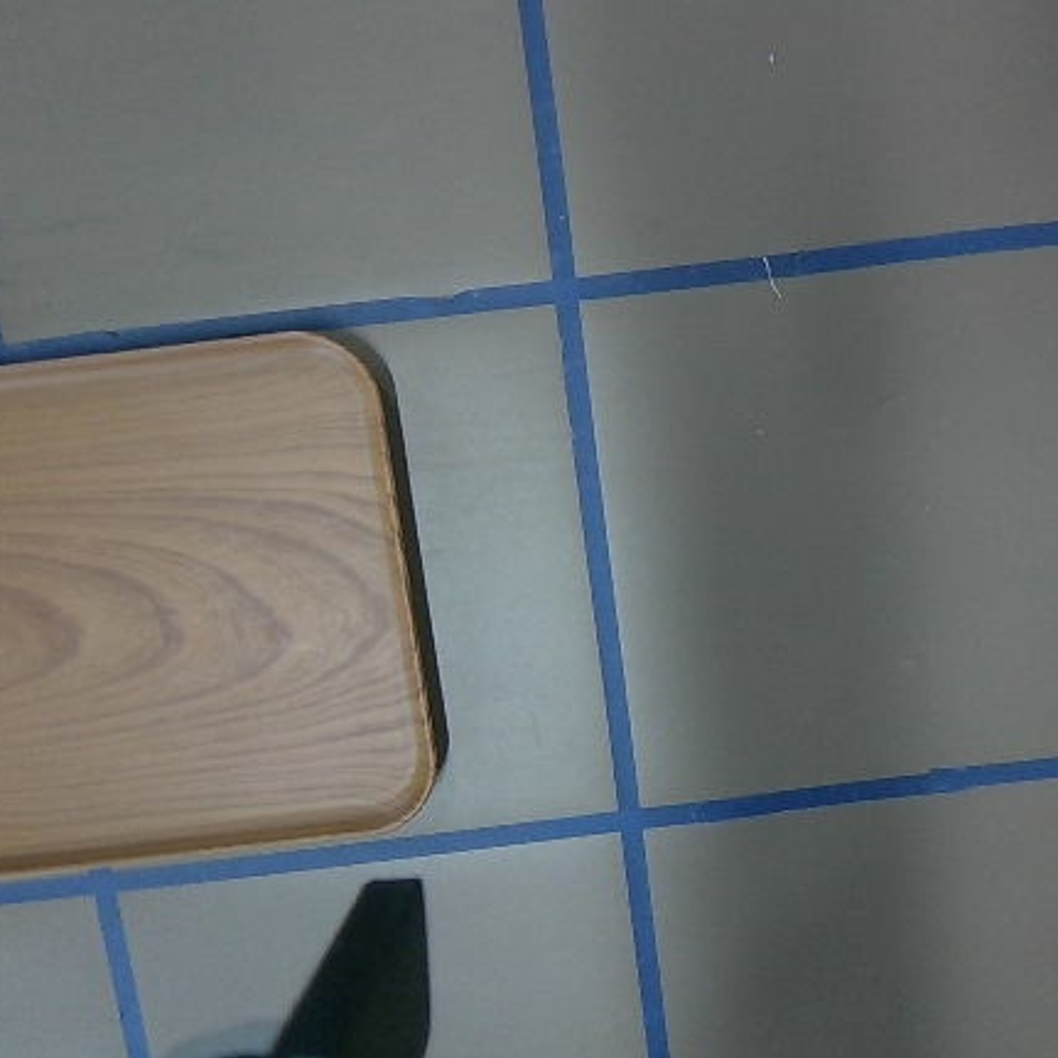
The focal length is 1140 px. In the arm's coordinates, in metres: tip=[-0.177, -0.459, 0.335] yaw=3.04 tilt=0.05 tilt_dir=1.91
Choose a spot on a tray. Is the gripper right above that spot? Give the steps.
Tray: at (155, 651)
Going straight down, the gripper lands at: (689, 510)
Error right in the image ~ -0.234 m
Error up in the image ~ -0.061 m
Image right, in the arm's axes = (cos(yaw), sin(yaw)) = (cos(3.04), sin(3.04)) = (-0.995, 0.101)
Image up, in the arm's axes = (-sin(yaw), cos(yaw)) = (-0.101, -0.995)
Move = error right * image right + error up * image up = -0.234 * (-0.995, 0.101) + (-0.061) * (-0.101, -0.995) = (0.239, 0.037) m
New position = tip + move = (-0.177, -0.459) + (0.239, 0.037) = (0.062, -0.422) m
Distance to move = sqrt(0.239**2 + 0.037**2) = 0.242 m
Lined up (within 0.02 m)? 0.242 >= 0.02, so no
